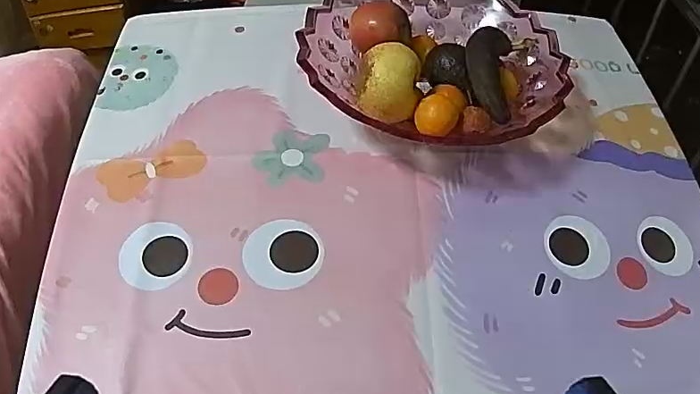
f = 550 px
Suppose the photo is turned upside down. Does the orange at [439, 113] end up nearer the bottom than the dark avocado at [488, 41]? No.
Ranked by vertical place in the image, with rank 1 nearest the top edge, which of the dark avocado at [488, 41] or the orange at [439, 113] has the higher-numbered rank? The orange.
